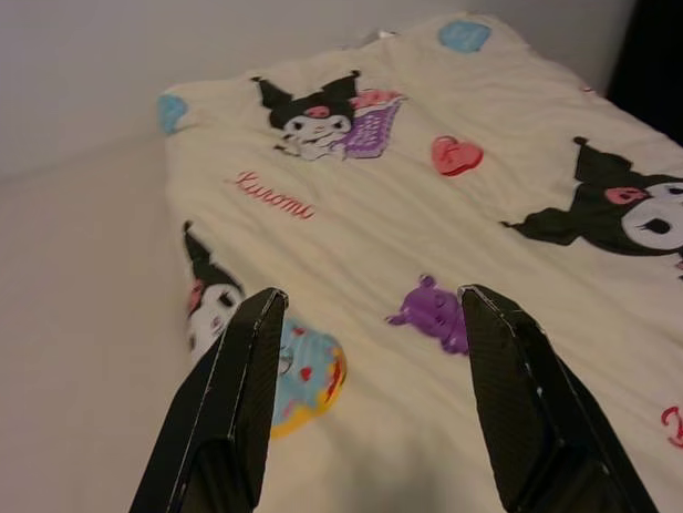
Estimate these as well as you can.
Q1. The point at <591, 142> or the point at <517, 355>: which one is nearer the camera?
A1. the point at <517, 355>

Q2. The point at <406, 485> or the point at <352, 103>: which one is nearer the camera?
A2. the point at <406, 485>

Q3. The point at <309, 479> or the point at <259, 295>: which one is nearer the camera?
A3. the point at <259, 295>

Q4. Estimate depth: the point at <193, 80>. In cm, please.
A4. 81.4 centimeters

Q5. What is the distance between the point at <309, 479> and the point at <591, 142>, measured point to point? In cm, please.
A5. 52.3 centimeters

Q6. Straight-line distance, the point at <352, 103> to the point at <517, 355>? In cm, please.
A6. 73.3 centimeters

